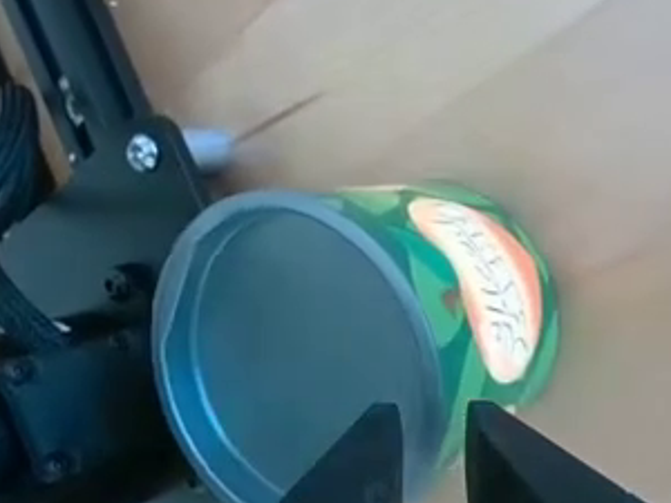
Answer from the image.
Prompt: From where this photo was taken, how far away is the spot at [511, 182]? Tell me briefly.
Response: The spot at [511, 182] lies at roughly 165 millimetres from the camera.

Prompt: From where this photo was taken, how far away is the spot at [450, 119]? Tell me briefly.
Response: The spot at [450, 119] lies at roughly 172 millimetres from the camera.

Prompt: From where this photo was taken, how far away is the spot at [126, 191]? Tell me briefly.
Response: The spot at [126, 191] lies at roughly 200 millimetres from the camera.

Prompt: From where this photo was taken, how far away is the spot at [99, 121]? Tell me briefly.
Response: The spot at [99, 121] lies at roughly 213 millimetres from the camera.

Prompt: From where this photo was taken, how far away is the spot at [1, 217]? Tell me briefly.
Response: The spot at [1, 217] lies at roughly 179 millimetres from the camera.

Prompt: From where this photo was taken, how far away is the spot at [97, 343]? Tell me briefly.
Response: The spot at [97, 343] lies at roughly 174 millimetres from the camera.

